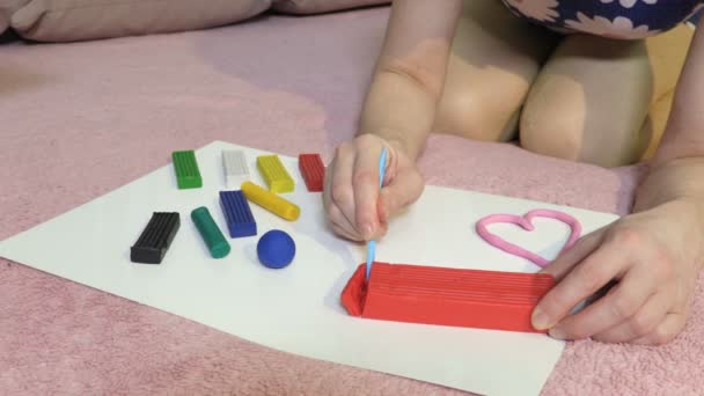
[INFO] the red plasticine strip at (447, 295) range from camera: 80 centimetres
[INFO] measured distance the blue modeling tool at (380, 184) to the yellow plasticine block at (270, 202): 12 centimetres
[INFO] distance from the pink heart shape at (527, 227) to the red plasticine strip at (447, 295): 18 centimetres
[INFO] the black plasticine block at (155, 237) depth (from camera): 87 centimetres
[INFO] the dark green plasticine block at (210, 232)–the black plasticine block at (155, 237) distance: 5 centimetres
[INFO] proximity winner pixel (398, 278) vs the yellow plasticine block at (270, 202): pixel (398, 278)
